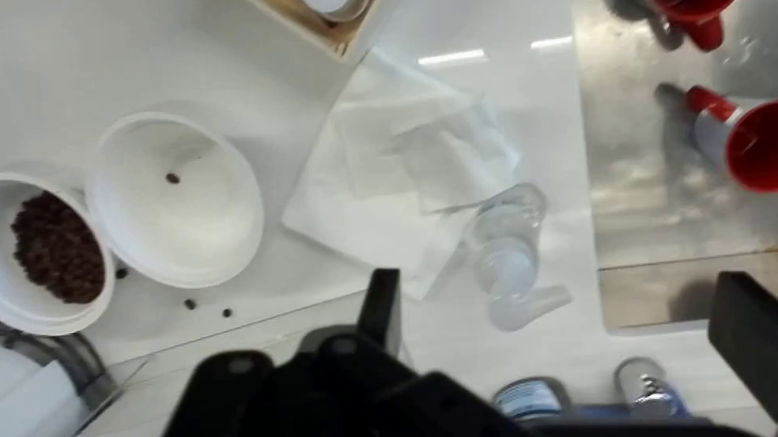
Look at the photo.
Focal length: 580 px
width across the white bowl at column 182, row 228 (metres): 0.141
